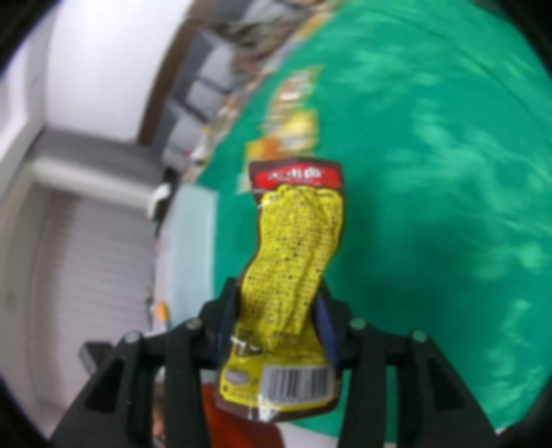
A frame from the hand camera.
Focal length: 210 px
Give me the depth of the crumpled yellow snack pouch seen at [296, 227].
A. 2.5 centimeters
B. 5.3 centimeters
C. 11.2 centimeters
C. 11.2 centimeters
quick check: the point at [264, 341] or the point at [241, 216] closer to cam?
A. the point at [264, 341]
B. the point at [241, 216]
A. the point at [264, 341]
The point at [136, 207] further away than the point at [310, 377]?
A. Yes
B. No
A. Yes
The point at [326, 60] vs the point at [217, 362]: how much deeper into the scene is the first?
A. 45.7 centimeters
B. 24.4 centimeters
B. 24.4 centimeters
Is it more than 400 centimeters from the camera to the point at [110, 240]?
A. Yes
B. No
B. No
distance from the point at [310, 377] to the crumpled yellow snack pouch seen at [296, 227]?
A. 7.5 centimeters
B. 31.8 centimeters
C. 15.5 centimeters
A. 7.5 centimeters
